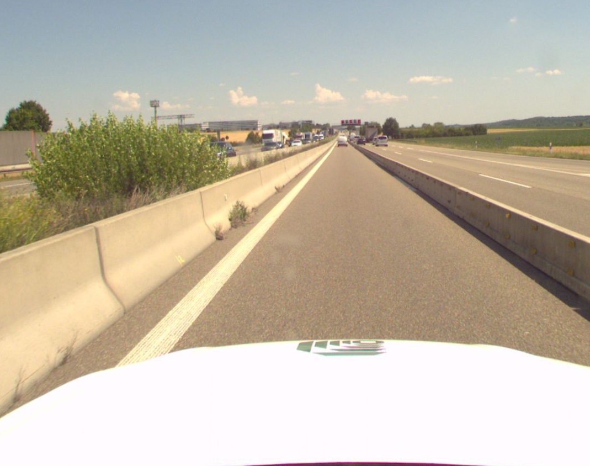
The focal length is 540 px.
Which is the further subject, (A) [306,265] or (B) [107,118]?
(B) [107,118]

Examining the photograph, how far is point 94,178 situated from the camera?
30.9 ft

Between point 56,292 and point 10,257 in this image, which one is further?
point 56,292

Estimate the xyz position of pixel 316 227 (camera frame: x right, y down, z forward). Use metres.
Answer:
(0.40, -0.13, 9.47)

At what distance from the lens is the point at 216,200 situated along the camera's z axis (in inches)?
367

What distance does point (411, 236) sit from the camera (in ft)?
27.4

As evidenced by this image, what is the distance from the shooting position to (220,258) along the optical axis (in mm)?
7300

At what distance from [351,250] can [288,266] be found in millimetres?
1149

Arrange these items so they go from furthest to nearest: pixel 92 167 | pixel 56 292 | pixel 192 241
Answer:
pixel 92 167 → pixel 192 241 → pixel 56 292

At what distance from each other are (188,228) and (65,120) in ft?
13.1

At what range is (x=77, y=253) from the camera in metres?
4.59

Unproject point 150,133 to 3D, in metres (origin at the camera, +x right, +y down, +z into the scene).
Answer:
(-2.68, -1.86, 10.07)

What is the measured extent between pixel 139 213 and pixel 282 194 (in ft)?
32.5

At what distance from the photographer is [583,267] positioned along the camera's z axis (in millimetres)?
5047

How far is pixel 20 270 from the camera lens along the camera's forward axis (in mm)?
3917

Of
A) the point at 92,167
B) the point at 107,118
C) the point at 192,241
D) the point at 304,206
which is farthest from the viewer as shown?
the point at 304,206

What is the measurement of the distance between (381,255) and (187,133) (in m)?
4.97

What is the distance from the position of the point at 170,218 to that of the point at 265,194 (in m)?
7.31

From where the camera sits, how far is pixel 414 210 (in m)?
11.4

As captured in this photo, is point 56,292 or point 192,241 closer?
point 56,292

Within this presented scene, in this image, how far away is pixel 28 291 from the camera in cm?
399

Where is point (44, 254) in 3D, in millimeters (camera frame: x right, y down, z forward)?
(-1828, 124, 4184)

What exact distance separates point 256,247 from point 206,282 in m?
2.01
